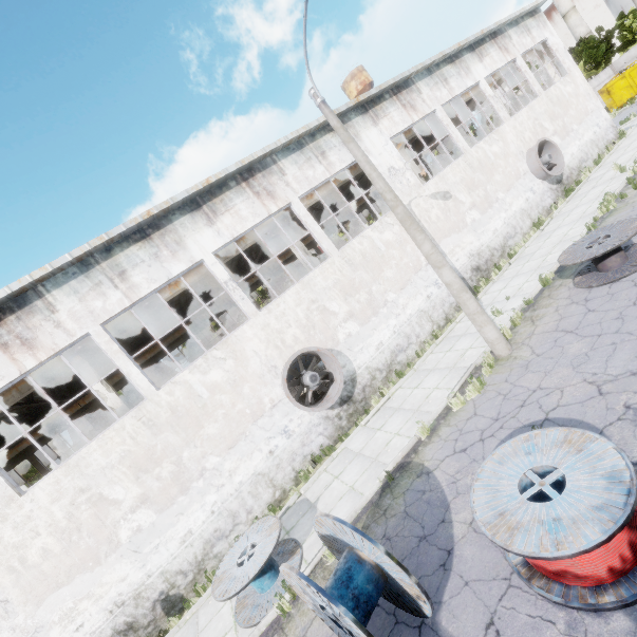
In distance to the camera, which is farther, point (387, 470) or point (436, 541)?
point (387, 470)

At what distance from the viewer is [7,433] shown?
22.5 m

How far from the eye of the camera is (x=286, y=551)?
8569mm

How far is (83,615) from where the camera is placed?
8817 millimetres

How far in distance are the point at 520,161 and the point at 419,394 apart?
15.3 metres

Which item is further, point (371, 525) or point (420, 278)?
point (420, 278)

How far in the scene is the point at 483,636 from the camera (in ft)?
14.2

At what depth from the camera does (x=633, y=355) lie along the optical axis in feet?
21.6

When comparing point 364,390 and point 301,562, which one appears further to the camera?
point 364,390

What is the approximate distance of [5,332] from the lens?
30.7 ft

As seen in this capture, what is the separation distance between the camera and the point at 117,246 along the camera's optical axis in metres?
10.7

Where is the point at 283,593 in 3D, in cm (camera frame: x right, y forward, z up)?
(-77, 737, -607)

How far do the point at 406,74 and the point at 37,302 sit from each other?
17492 mm

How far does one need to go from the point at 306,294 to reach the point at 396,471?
6830mm

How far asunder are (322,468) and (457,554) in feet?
19.7

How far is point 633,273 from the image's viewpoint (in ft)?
29.0

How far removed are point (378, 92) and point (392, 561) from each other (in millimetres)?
17365

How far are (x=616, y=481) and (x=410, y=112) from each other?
17.0m

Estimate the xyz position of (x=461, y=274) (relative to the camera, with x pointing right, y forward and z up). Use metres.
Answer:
(6.54, 15.55, 2.03)

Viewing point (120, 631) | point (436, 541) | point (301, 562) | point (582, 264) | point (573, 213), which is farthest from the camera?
point (573, 213)

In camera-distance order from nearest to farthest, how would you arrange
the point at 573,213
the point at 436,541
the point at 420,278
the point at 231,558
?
the point at 436,541, the point at 231,558, the point at 420,278, the point at 573,213

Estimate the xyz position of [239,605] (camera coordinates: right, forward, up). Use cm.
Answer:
(-191, 801, -691)

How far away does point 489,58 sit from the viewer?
62.6ft
